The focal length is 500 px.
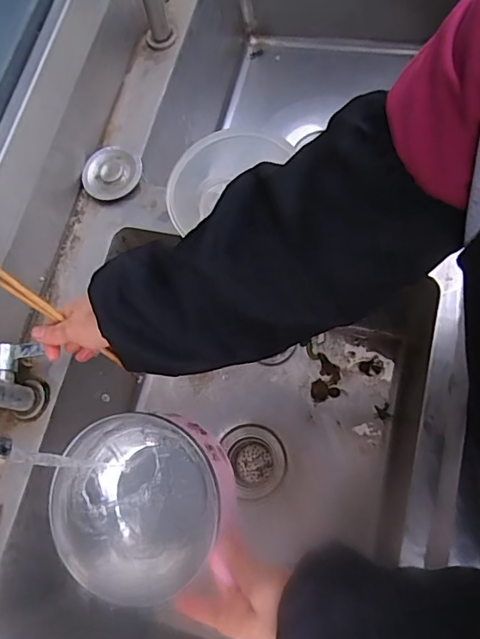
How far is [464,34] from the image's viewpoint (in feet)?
0.75

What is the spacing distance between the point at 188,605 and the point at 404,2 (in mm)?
885

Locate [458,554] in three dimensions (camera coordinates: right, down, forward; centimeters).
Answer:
(21.1, 22.6, 47.8)

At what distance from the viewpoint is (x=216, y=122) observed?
0.96 m

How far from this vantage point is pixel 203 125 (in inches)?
35.98

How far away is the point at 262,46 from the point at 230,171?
20.90 inches

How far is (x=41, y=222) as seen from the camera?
0.65 m

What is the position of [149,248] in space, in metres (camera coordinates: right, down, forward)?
(-0.079, -0.062, 0.430)

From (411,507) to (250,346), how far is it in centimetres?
25.1

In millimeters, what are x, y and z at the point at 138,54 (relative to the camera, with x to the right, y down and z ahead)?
(-154, -404, 755)

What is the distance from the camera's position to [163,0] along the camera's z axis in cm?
71.9

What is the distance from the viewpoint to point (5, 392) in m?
0.55

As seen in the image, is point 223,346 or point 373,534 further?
point 373,534

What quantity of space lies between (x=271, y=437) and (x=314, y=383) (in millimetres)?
111

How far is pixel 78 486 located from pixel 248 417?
36.4cm

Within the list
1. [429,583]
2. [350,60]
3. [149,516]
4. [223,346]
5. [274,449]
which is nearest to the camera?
[429,583]

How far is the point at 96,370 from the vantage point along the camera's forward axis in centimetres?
62.8

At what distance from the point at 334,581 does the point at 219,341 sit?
7.97 inches

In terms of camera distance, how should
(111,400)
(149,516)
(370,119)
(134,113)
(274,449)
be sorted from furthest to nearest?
(274,449), (134,113), (111,400), (149,516), (370,119)

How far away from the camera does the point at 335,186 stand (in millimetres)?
288

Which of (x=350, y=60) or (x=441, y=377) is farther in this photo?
(x=350, y=60)

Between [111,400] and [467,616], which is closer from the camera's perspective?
[467,616]

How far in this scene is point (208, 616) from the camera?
0.41 metres
